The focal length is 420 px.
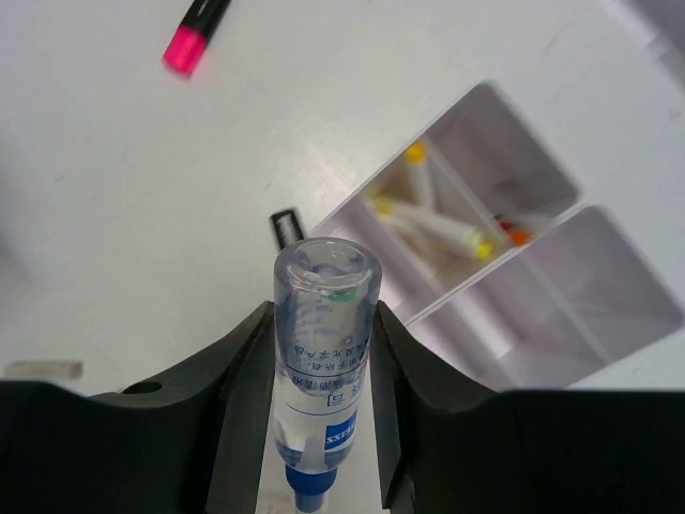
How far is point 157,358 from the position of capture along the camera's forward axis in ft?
1.206

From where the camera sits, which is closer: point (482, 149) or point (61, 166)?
point (482, 149)

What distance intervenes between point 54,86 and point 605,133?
510 millimetres

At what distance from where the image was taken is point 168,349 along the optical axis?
1.208 feet

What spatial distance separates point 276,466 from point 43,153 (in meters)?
0.349

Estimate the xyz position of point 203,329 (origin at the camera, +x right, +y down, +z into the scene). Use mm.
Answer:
(-123, 58, 370)

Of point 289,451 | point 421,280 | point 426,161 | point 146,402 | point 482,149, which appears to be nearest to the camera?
point 146,402

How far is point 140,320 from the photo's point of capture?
0.369 metres

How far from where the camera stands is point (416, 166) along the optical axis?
284 millimetres

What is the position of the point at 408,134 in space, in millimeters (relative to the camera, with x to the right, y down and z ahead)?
(60, -118, 383)

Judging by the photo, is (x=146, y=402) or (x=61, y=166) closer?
(x=146, y=402)

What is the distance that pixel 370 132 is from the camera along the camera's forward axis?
382 mm

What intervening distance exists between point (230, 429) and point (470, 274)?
22.6 cm

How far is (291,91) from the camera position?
0.382m

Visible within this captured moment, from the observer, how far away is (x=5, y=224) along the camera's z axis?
1.214 feet

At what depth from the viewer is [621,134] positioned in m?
0.388

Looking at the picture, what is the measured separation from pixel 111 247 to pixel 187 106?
0.474 ft
